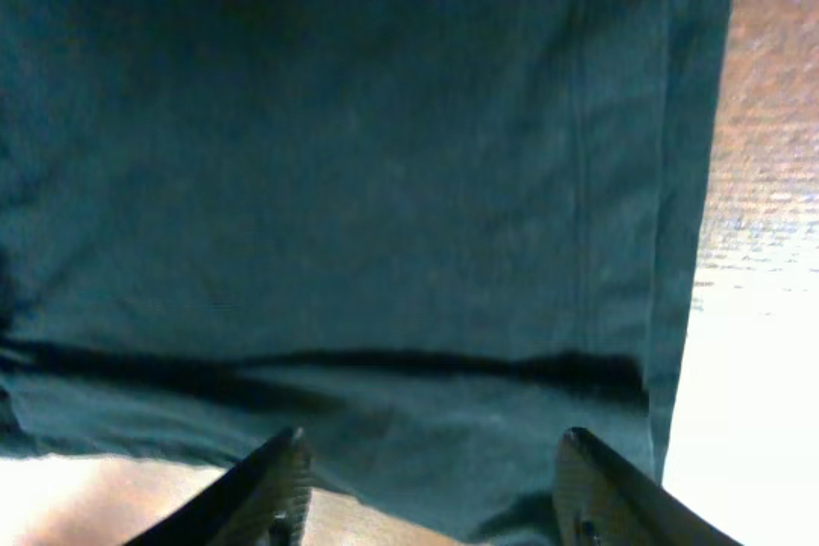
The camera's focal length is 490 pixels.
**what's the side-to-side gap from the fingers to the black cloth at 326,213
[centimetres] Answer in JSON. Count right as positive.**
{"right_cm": -4.2}

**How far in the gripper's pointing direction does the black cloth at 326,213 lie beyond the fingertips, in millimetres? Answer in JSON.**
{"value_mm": 111}

